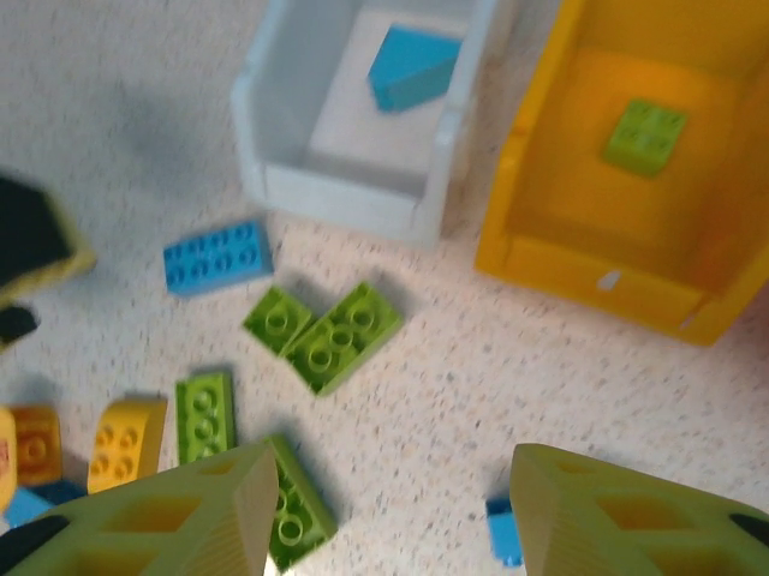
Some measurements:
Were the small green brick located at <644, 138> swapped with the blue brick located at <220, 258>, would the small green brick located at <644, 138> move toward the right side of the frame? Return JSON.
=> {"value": "no"}
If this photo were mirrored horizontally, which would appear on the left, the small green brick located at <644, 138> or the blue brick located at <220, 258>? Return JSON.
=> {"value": "the small green brick"}
